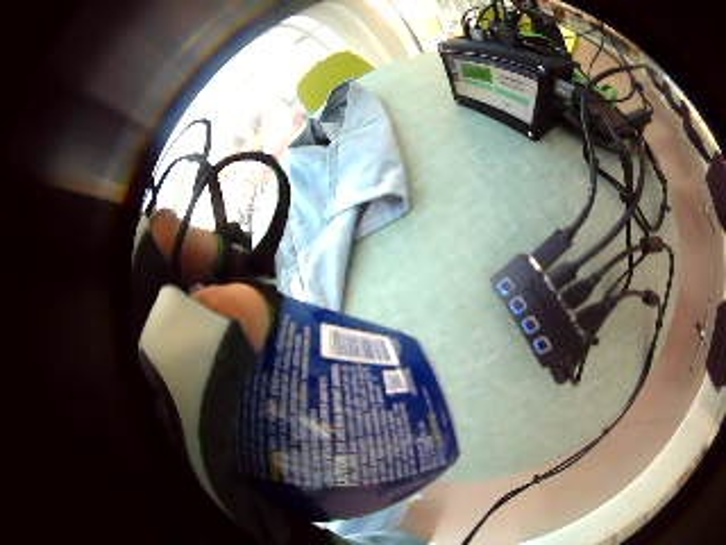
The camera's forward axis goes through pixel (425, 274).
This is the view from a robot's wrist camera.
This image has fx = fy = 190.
**what depth is the spot at (x=470, y=353) at
A) 17 cm
B) 35 cm**
A

**Is it the case that the spot at (x=543, y=162) lies farther from the camera than the spot at (x=330, y=128)?
A) Yes
B) No**
B

**Please report the distance between the lens and the spot at (x=377, y=225).
A) 20 cm
B) 41 cm
C) 10 cm**
A

**How far from the camera would you say the spot at (x=570, y=384) is?
A) 18 cm
B) 13 cm
C) 9 cm
D) 26 cm**
B

**please estimate depth for the spot at (x=443, y=210)
A) 18 cm
B) 70 cm
C) 36 cm**
A

**Are the camera and the spot at (x=420, y=153) less than 30 cm apart?
A) No
B) Yes**
B

**Please determine how far apart the spot at (x=470, y=353) and the spot at (x=420, y=153) are.
A) 23 cm
B) 33 cm
C) 46 cm
D) 65 cm**
A

